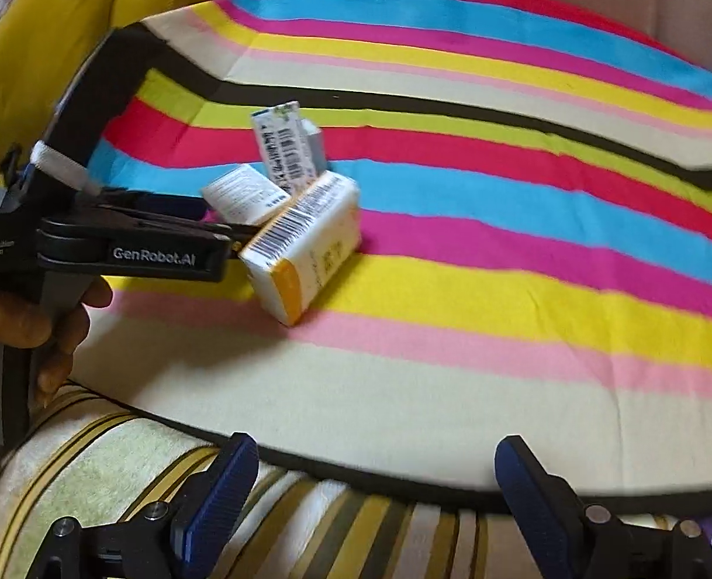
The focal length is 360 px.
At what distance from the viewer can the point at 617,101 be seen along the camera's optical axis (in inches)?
13.29

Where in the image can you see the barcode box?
[285, 150]

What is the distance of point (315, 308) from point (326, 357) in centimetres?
3.1

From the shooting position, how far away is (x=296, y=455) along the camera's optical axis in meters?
0.152

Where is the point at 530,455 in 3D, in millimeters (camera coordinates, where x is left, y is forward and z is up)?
(-51, 88, -47)

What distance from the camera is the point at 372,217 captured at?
0.786 feet

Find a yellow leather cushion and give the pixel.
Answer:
[54, 24]

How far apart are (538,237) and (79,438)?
301 millimetres

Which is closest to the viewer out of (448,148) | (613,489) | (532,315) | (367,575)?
(367,575)

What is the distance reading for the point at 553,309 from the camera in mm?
186

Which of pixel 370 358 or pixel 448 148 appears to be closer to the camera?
pixel 370 358

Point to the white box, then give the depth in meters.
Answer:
(241, 199), 0.204 meters

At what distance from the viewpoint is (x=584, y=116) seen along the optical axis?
33.5cm

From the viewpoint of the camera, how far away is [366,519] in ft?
0.392

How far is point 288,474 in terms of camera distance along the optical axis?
0.146 meters

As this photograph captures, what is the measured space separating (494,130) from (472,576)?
13.80 inches

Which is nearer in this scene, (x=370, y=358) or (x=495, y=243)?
(x=370, y=358)

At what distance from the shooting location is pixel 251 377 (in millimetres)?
178

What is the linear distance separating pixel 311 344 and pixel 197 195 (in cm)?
18.5

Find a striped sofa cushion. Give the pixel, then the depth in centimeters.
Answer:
[323, 568], 9.6 centimeters

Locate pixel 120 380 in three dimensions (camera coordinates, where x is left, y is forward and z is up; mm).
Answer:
(148, 184, -50)

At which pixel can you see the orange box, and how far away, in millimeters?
(306, 246), 167 millimeters
